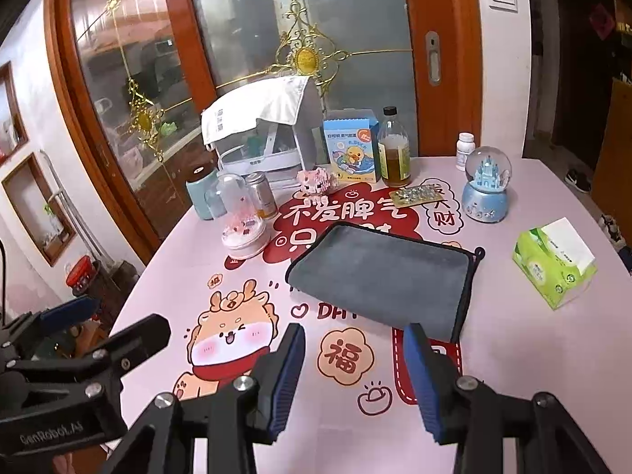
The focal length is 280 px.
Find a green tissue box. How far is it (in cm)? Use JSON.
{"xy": [554, 262], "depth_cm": 35.2}
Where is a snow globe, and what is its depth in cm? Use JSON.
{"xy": [487, 186], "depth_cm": 49.5}
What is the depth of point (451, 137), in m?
0.744
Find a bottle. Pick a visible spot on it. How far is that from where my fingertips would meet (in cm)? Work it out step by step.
Where the fingertips would meet: at (356, 333), depth ≈ 12.9 cm
Bottle: at (395, 150), depth ≈ 59.4 cm
Forward = object depth − fingertip depth = 59.4 − 12.9 = 46.5 cm
Right of the fingertips ≈ 9.4 cm
Down from the fingertips ≈ -28.1 cm
Distance = √(forward² + right² + down²) = √(46.5² + 9.4² + (-28.1)²) = 55.1 cm
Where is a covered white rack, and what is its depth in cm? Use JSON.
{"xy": [267, 138], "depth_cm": 63.9}
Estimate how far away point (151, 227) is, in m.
1.146
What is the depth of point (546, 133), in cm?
263.7
